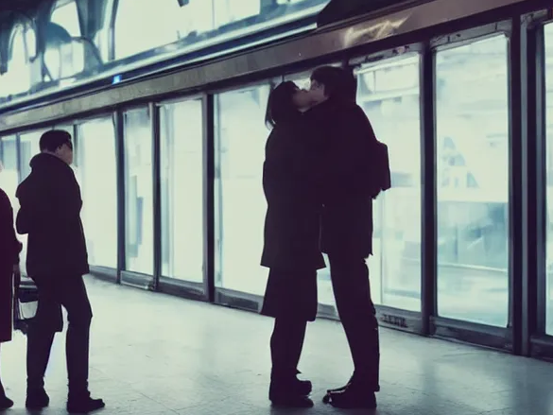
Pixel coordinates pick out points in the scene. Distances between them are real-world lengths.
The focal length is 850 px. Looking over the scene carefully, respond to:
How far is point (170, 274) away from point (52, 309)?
5.60 metres

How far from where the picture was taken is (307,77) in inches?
304

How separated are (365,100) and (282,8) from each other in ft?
4.29

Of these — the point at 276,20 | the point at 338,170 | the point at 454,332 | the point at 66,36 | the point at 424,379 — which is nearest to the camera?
the point at 338,170

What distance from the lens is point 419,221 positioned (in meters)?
7.03

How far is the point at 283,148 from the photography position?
14.9ft

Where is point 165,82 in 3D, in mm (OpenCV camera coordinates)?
(-1244, -1403, 9537)

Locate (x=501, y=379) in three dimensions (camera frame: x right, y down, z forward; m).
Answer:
(1.37, 1.05, 5.23)

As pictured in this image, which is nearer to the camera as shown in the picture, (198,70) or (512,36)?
(512,36)

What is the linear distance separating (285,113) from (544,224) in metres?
2.29

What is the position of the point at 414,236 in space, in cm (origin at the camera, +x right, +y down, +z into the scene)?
(115, 24, 711)

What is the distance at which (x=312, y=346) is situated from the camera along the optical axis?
6440mm

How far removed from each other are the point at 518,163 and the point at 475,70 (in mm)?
945

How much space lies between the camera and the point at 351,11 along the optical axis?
7.10 metres

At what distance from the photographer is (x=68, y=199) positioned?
4.54 m

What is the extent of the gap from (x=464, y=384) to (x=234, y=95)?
4.62 meters

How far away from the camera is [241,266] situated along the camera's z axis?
29.4 feet

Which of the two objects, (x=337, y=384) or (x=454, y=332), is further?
(x=454, y=332)

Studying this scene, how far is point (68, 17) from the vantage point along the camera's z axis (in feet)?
41.0

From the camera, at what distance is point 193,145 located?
9678 mm

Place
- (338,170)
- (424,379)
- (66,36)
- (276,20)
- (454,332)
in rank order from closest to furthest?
(338,170)
(424,379)
(454,332)
(276,20)
(66,36)

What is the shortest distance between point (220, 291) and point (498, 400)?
4707 mm

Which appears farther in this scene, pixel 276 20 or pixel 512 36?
pixel 276 20
